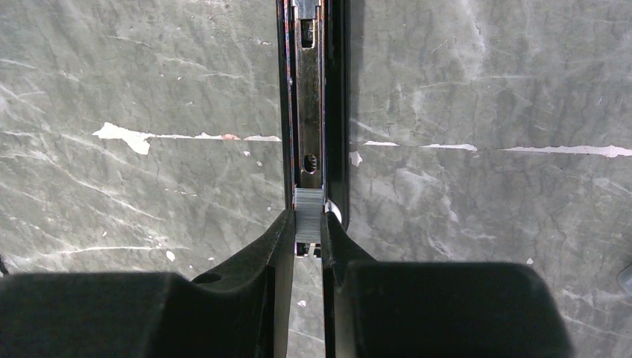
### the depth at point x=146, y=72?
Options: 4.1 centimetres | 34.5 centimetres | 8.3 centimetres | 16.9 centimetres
16.9 centimetres

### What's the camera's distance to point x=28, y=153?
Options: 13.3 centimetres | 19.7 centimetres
19.7 centimetres

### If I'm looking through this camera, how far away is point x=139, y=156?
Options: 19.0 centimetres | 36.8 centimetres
19.0 centimetres

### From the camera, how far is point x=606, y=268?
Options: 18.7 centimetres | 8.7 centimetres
18.7 centimetres

